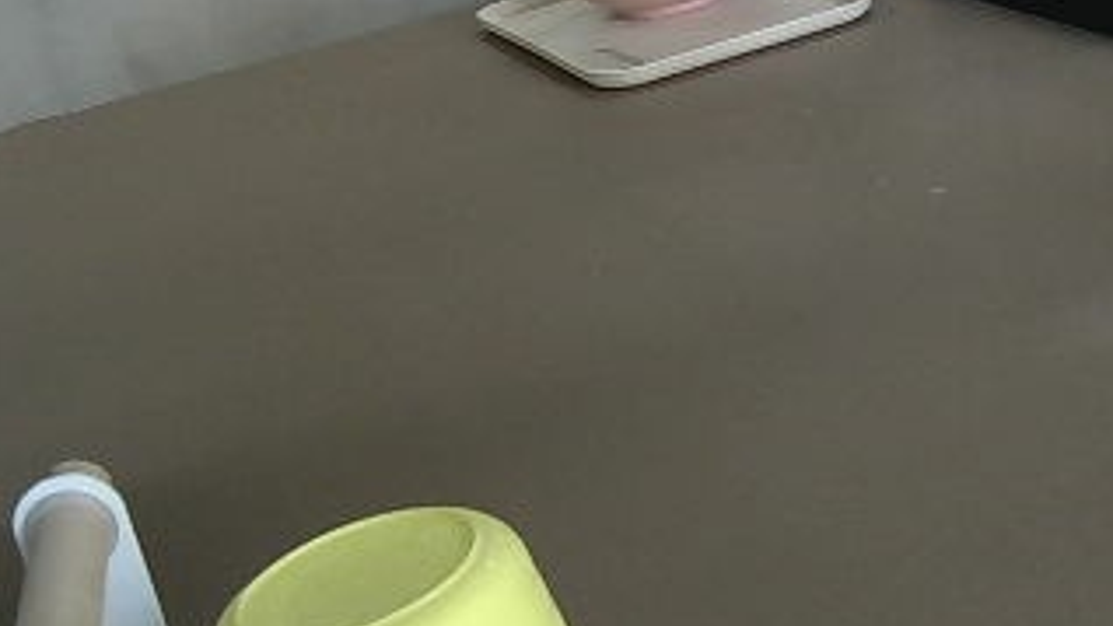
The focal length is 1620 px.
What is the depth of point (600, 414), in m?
0.666
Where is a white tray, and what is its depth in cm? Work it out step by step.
Pixel: (778, 5)
Opposite edges: (523, 45), (871, 0)
Size in pixels = √((871 - 523)² + (45 - 0)²) = 351 px
Real size ≈ 25.3 cm
Depth = focal length · real size / size in pixels = 1620 · 25.3 / 351 = 116.8 cm
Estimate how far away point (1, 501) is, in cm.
70.4
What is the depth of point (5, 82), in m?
1.872
